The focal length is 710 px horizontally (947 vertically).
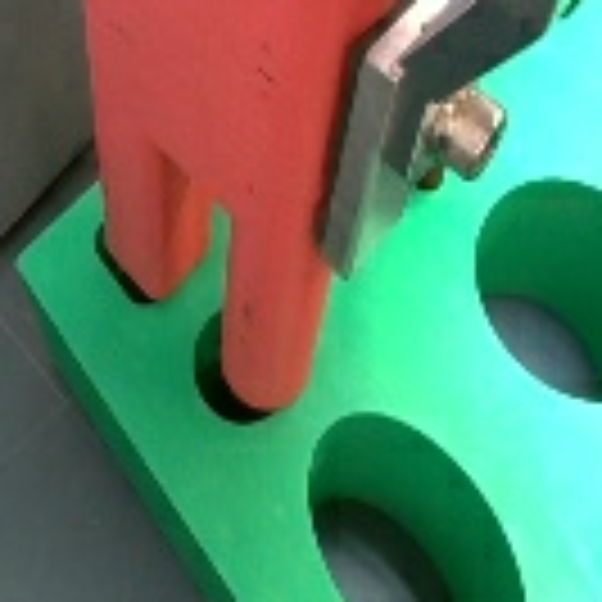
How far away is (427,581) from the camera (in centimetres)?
22.0

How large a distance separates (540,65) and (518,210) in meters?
0.04

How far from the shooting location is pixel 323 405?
0.18 metres

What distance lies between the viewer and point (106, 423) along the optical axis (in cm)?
20.2

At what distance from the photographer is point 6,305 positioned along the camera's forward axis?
245mm

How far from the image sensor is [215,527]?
0.17 m

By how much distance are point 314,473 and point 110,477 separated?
0.230 ft

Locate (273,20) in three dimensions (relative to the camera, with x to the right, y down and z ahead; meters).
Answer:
(-0.004, -0.034, 0.113)

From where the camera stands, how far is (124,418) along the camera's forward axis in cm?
18.0

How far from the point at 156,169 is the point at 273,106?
0.05 metres

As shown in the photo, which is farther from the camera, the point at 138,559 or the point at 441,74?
the point at 138,559

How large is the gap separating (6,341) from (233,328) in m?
0.11

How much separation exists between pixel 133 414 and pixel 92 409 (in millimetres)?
35

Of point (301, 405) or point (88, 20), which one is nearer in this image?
point (88, 20)

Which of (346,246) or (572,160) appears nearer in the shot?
(346,246)

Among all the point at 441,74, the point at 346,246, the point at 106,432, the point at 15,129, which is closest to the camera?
the point at 441,74

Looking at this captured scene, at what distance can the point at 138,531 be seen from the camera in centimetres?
21.9

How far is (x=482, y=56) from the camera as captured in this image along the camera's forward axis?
0.346 feet

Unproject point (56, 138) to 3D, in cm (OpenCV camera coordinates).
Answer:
(-9.3, -4.7, 25.9)

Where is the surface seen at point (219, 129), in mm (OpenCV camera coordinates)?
(-16, -25, 137)

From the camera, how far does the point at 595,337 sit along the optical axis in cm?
24.7

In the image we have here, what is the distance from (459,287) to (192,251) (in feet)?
0.24

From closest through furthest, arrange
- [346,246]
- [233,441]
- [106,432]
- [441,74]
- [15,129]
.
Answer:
[441,74] < [346,246] < [233,441] < [106,432] < [15,129]
